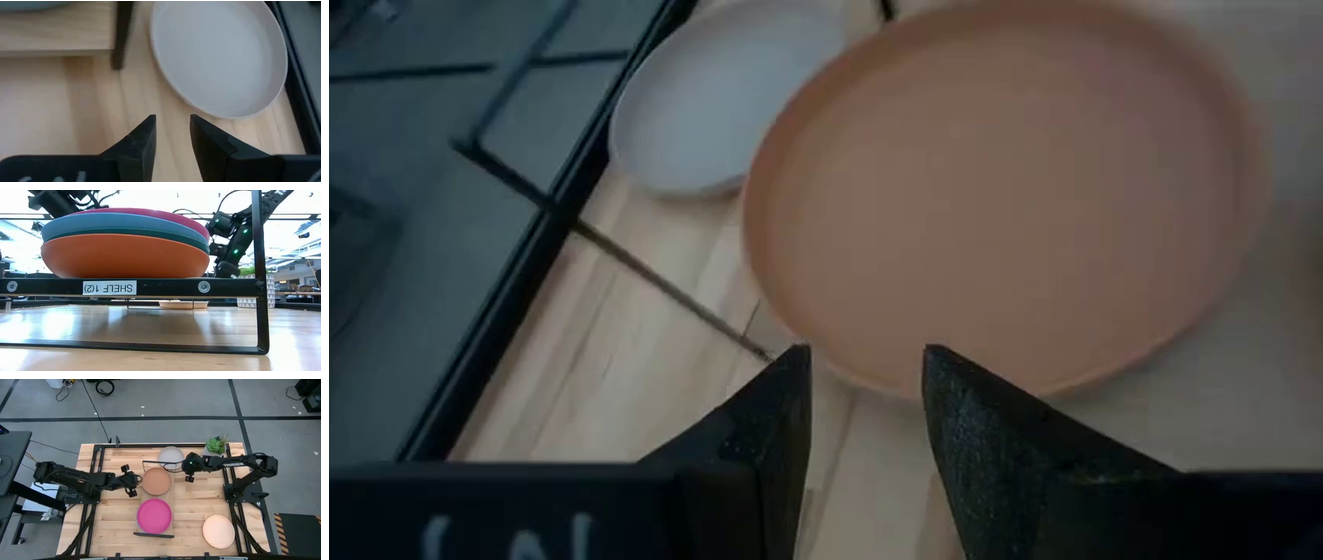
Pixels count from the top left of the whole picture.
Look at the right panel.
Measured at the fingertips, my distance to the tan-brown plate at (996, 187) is 5.4 inches.
